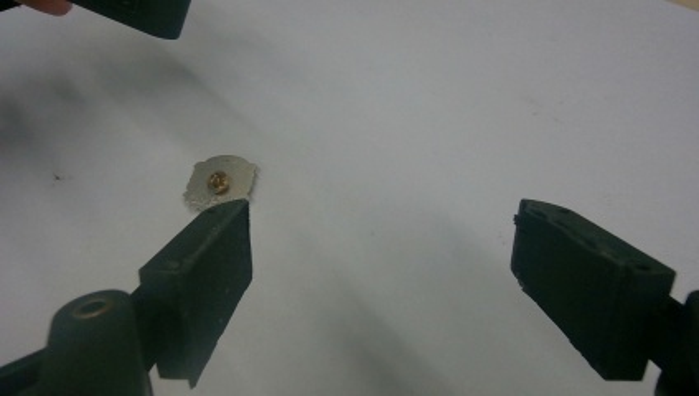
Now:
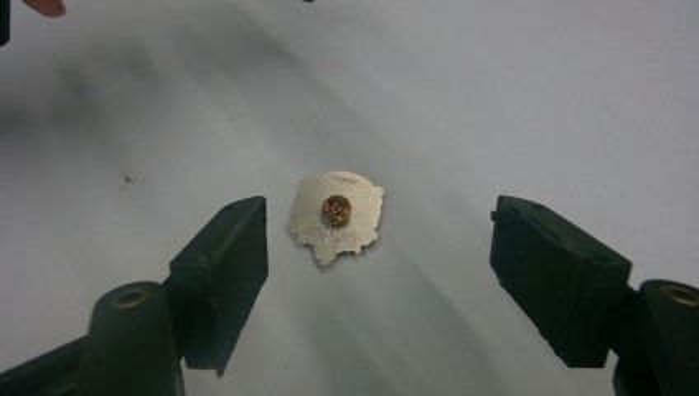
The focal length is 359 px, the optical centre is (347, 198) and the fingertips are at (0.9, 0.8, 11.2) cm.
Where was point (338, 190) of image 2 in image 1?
[220, 168]
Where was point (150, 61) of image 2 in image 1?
[75, 87]
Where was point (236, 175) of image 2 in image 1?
[145, 167]
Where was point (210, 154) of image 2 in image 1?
[124, 154]
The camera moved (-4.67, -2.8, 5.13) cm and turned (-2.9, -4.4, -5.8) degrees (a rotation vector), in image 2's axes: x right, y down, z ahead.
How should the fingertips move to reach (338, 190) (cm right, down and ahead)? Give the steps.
Same point in image 1: (220, 168)
Lens distortion: small
With the camera's turn undone = (220, 168) rotated by (2.9, 4.4, 5.8) degrees = (254, 139)
Disparity in x = 254 − 338 = -84 px
Pixels from centre = 254 − 347 = -93 px
Depth = (focal length × move right − pixels from centre × move ahead) ÷ disparity = (359 × (-4.67) − (-93) × 5.13) ÷ (-84) = (-1676.53 − (-477.09)) ÷ (-84) = -1199.44 ÷ (-84) = 14.3 cm
Right of the camera = (x − centre x) × depth ÷ focal length = (338 − 347) × 14.3 ÷ 359 = -0.4 cm
Down from the camera = (y − centre y) × depth ÷ focal length = (190 − 198) × 14.3 ÷ 359 = -0.3 cm
Offset = (right, down, depth) − fingertips = (-0.4, -0.3, 14.3) − (0.9, 0.8, 11.2) = (-1.3, -1.1, 3.1) cm
Between the fingers? no
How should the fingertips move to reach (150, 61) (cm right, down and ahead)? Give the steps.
Same point in image 1: (75, 87)
Lens distortion: small, but there's too little parallax to triangulate reliably
Depth ≈ 19.0 cm
Right of the camera = (x − centre x) × depth ÷ focal length = (150 − 347) × 19.0 ÷ 359 = -10.4 cm
Down from the camera = (y − centre y) × depth ÷ focal length = (61 − 198) × 19.0 ÷ 359 = -7.3 cm
Offset = (right, down, depth) − fingertips = (-10.4, -7.3, 19.0) − (0.9, 0.8, 11.2) = (-11.3, -8.1, 7.8) cm
Between the fingers? no
